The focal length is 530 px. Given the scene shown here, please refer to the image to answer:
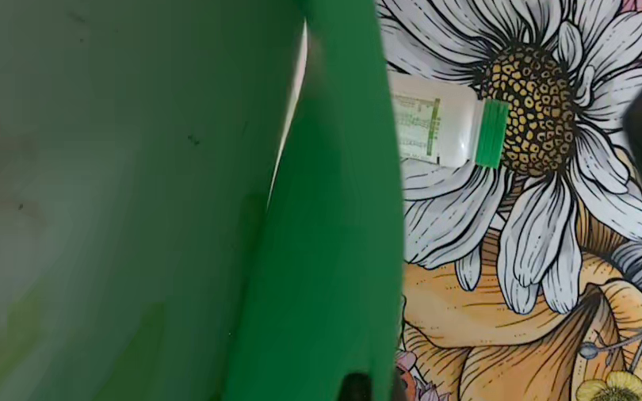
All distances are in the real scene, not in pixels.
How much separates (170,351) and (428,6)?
1.076 feet

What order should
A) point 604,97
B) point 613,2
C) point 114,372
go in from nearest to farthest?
point 114,372, point 613,2, point 604,97

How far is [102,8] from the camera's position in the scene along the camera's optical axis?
0.442 ft

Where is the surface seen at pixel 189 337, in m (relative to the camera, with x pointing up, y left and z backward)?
(-0.046, 0.048, -0.220)

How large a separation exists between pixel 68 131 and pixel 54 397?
67 millimetres

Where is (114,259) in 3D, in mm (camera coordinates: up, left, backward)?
(-14, 58, -166)

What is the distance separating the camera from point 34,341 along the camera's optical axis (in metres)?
0.146

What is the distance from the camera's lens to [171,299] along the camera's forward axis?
20.2cm

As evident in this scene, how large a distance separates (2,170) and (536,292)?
442 mm

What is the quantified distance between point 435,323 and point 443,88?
0.857 ft

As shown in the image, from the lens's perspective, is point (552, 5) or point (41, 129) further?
point (552, 5)

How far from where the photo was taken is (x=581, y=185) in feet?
1.404

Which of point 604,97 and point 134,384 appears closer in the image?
point 134,384

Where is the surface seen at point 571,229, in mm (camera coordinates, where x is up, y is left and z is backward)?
(-22, -213, -442)

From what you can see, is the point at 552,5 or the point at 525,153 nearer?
the point at 552,5

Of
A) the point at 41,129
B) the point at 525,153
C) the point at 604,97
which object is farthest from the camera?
the point at 525,153

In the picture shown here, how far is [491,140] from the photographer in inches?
12.13

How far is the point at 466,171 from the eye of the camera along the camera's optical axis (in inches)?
18.08

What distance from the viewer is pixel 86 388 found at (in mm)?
171

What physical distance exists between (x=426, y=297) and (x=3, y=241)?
1.388ft

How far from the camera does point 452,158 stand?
31.9 cm

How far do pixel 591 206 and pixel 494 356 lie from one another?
0.160 m

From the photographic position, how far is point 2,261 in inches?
5.11
